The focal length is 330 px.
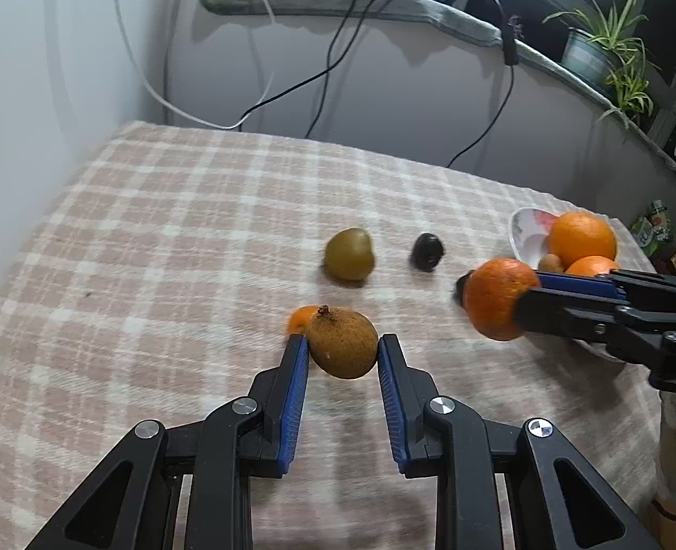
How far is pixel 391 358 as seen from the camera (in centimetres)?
10.5

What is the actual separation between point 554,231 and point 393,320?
0.615 ft

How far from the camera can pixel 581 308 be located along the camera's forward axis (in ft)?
0.34

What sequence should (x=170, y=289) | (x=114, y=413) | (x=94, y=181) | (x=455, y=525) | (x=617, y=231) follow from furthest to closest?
(x=617, y=231), (x=94, y=181), (x=170, y=289), (x=114, y=413), (x=455, y=525)

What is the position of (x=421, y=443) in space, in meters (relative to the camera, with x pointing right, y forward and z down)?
(0.020, 0.072, 0.042)

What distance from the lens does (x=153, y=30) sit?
0.28 metres

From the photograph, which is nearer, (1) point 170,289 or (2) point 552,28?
(1) point 170,289

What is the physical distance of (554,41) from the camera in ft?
1.62

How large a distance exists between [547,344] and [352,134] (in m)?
0.42

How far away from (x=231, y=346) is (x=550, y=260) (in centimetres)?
25.7

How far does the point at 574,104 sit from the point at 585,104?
0.107 ft

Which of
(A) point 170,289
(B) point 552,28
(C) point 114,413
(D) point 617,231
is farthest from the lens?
(B) point 552,28

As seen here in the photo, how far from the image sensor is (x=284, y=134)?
47.8 cm

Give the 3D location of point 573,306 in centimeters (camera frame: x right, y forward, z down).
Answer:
(9.5, 10.7, 1.4)

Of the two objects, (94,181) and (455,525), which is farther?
(94,181)

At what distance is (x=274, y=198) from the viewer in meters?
0.25

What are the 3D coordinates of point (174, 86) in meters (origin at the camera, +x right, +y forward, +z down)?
(-0.248, 0.387, -0.278)

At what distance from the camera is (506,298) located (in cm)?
12.7

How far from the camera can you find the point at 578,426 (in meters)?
0.16

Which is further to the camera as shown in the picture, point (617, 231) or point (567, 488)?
point (617, 231)

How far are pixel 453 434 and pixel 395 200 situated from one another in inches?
9.51

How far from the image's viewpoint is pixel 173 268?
0.18 m

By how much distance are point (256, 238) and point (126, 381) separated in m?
0.12
